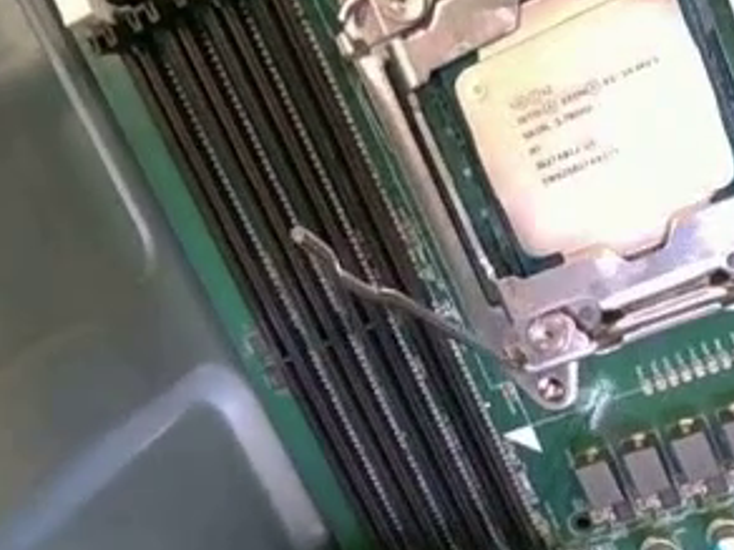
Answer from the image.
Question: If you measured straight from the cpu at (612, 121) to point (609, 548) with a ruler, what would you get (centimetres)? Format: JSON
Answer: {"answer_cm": 9.3}

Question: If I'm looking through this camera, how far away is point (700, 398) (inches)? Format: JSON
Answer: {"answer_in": 7.8}

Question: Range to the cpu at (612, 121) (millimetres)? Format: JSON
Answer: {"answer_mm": 181}

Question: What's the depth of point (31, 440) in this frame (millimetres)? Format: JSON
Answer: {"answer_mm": 160}

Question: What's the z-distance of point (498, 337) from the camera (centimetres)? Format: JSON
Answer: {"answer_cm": 20.5}

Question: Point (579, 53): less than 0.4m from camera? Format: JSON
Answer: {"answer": true}

